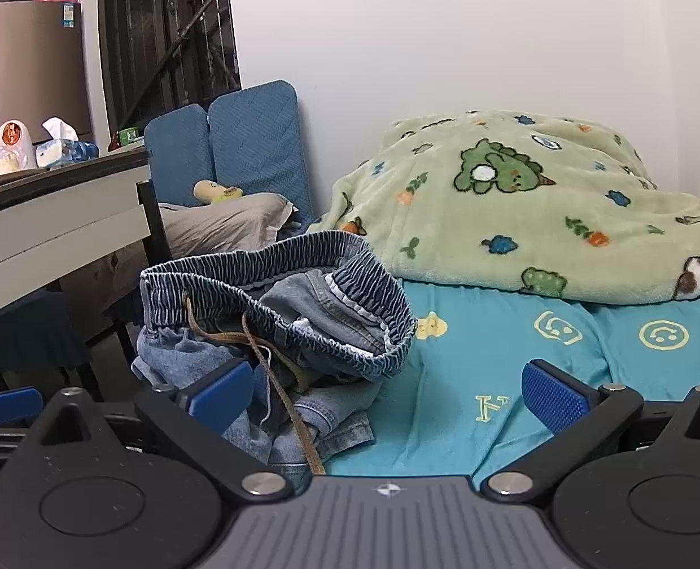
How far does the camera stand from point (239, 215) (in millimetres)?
1054

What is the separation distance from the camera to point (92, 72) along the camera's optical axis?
5.260 feet

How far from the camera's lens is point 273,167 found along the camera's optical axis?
134.5cm

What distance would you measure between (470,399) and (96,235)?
2.354ft

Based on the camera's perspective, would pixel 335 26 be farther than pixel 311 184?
No

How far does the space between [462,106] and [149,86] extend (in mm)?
1343

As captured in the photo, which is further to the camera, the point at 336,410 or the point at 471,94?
the point at 471,94

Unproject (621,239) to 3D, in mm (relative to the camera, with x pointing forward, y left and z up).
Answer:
(589, -447, 70)

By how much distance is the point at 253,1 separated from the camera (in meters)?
1.240

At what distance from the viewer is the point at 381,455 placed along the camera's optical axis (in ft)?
1.243

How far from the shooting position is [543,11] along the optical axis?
981 millimetres

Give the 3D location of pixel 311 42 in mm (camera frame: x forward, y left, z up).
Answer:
(1239, 143, 803)

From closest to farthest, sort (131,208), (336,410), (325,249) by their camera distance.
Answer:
(336,410) < (325,249) < (131,208)

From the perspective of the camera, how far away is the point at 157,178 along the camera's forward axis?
4.770ft

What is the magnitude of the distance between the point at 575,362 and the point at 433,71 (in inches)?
40.74

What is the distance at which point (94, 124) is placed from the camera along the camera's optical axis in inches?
66.00

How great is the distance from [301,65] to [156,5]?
2.899ft

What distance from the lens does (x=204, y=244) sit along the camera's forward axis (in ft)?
3.481

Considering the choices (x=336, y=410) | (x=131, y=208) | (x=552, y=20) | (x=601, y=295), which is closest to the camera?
(x=336, y=410)

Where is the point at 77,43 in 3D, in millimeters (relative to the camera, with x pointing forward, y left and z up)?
(1472, 1364, 1122)

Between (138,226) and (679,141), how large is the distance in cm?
152.1

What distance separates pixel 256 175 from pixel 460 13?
849 millimetres

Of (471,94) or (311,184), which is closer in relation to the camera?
(471,94)
